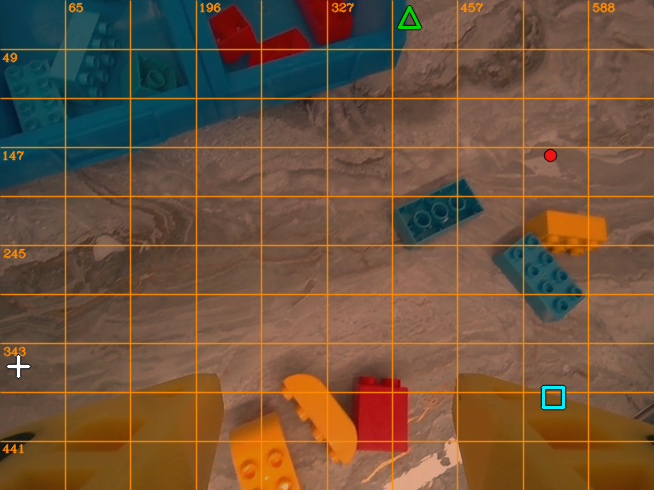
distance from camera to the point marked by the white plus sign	0.264 metres
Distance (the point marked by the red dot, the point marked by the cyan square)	0.335 metres
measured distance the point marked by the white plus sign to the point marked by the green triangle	0.428 metres
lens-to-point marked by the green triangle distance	0.382 metres
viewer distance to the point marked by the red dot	0.354 metres
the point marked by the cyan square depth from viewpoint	0.075 metres
